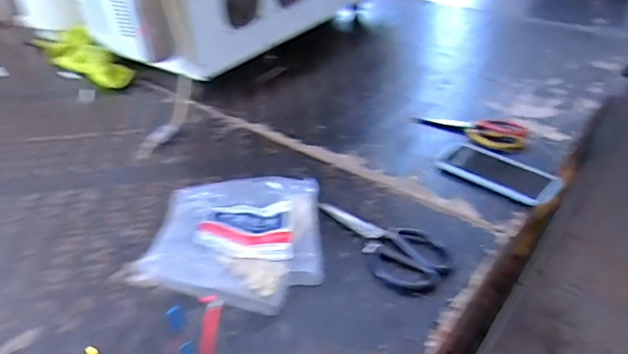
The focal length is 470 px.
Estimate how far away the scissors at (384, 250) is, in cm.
61.9
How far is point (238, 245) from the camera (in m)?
0.580
